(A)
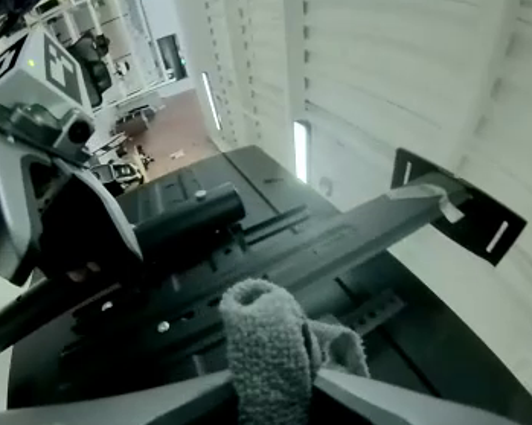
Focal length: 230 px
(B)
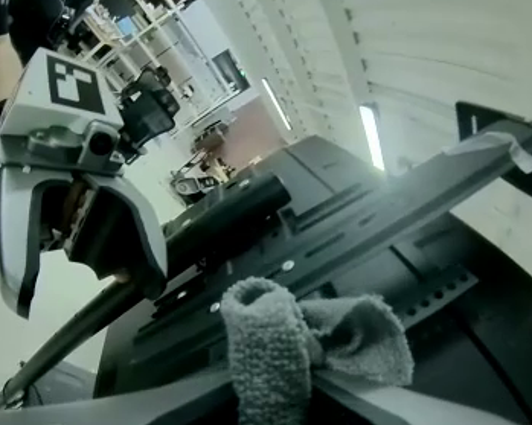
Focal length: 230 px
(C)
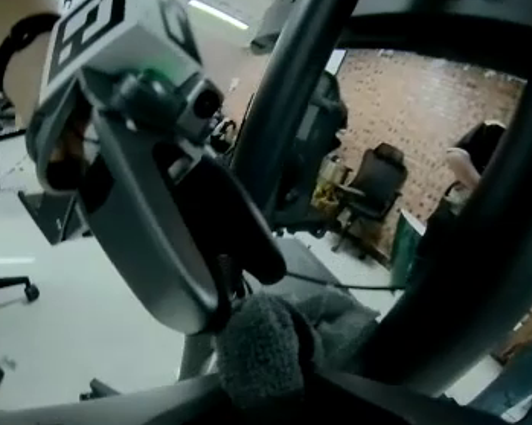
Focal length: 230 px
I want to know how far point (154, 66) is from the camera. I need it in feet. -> 0.3 ft.
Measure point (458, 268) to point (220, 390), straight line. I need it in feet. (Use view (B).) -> 0.8 ft.
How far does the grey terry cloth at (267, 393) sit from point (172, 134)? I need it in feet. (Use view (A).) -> 21.2 ft.
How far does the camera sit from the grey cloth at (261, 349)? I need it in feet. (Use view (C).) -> 0.2 ft.
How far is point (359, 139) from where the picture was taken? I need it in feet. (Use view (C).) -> 9.4 ft.
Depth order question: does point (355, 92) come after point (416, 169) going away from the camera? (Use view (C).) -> Yes.
